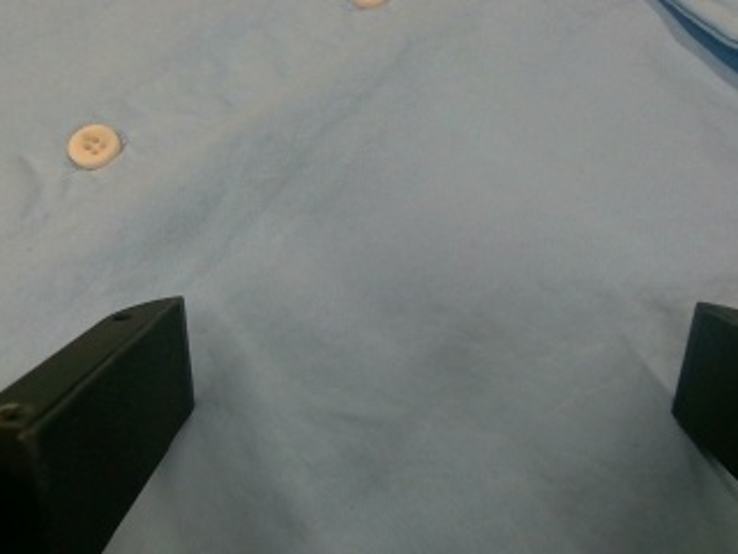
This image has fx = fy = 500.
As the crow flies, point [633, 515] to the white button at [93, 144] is 5.4 in.
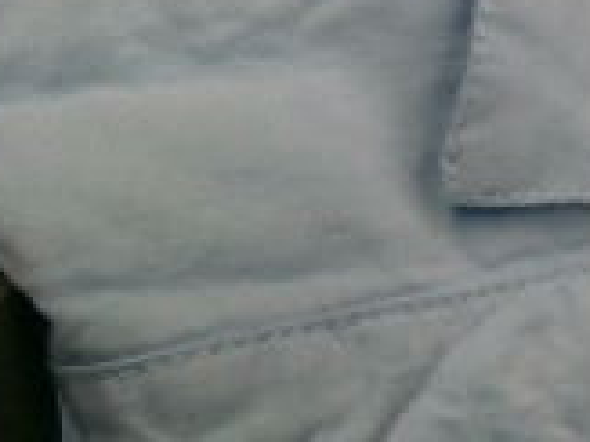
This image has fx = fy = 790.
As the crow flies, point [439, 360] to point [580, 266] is 0.8 in.
